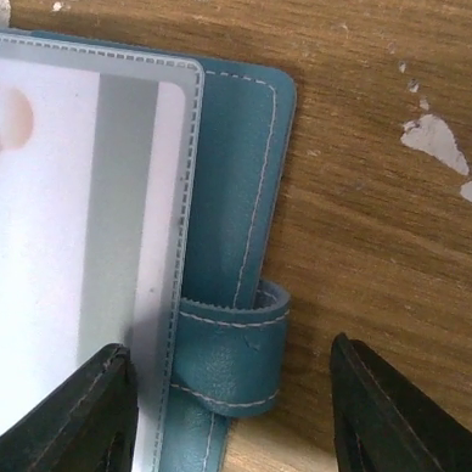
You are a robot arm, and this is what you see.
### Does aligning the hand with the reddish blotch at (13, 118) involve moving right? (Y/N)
N

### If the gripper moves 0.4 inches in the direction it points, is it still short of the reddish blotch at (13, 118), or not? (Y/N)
Y

